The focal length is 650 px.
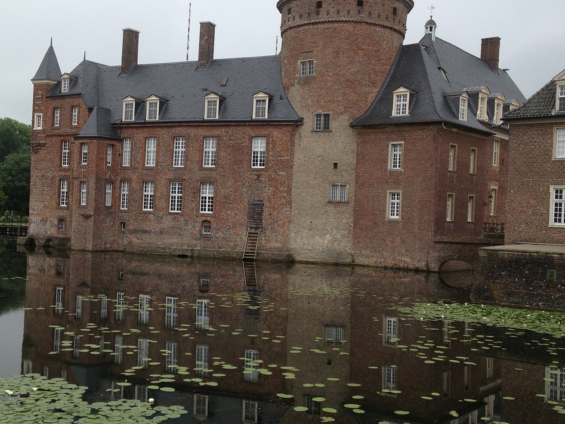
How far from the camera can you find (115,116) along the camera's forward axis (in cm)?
3598

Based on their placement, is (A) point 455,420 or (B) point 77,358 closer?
(A) point 455,420

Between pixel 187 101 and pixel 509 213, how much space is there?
1835 centimetres

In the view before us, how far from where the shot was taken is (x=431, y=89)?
28.9 meters

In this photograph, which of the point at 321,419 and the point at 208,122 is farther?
the point at 208,122

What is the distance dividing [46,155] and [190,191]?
10.3 meters

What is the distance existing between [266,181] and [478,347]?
20510 mm

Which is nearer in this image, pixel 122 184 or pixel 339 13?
pixel 339 13

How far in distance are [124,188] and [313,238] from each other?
445 inches

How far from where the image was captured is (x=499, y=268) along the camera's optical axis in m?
18.6

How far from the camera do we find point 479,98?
3279cm

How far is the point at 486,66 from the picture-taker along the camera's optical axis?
3981cm

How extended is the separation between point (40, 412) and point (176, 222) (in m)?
26.5

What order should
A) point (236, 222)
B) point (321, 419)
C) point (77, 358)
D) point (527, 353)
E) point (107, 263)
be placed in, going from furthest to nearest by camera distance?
point (236, 222), point (107, 263), point (527, 353), point (77, 358), point (321, 419)

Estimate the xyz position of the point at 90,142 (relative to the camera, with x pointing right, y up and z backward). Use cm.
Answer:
(-1028, 375, -3426)

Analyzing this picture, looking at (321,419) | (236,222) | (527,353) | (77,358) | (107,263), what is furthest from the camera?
(236,222)

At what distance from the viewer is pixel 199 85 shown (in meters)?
35.2

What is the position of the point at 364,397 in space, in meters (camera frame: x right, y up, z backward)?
(1.07, -2.44, -8.66)

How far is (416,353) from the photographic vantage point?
11.3 meters

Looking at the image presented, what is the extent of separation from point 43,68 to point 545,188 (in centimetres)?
2893

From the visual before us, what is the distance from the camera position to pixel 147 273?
23.1 metres

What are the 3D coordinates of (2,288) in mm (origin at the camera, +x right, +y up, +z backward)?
(-7890, -2174, -17904)

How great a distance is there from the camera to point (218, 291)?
18.6 meters
